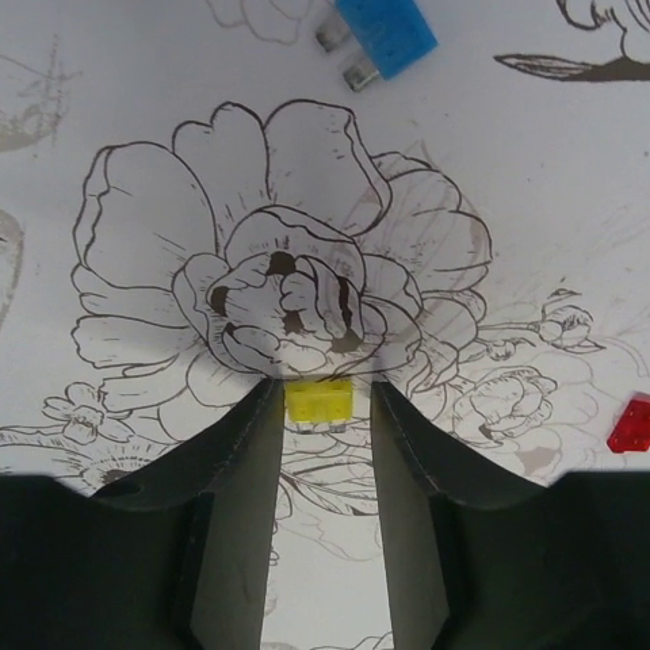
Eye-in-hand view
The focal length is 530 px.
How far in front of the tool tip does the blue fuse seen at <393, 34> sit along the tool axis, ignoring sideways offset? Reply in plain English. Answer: 0.028m.
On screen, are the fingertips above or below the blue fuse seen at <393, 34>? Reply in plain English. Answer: In the photo, the fingertips are below the blue fuse seen at <393, 34>.
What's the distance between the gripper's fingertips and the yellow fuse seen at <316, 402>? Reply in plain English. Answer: 0.005m in a straight line.
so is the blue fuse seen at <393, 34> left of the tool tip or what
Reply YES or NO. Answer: NO
